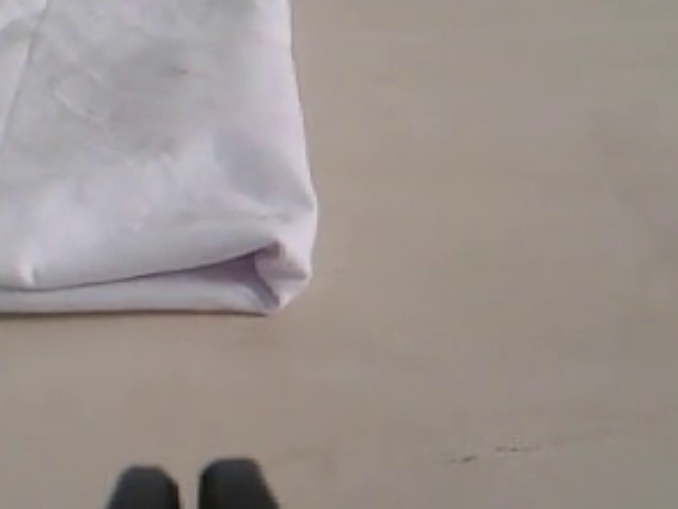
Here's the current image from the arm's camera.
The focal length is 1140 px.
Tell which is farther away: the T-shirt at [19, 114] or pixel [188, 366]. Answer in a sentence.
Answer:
That's the T-shirt at [19, 114].
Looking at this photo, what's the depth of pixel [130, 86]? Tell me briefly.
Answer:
Roughly 46 cm.
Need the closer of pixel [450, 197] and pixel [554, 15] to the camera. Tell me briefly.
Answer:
pixel [450, 197]
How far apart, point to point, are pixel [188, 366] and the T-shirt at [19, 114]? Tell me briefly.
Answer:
Around 15 cm.
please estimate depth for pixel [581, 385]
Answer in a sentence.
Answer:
I'd estimate 37 cm.
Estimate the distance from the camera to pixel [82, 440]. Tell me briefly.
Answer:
Approximately 35 cm.
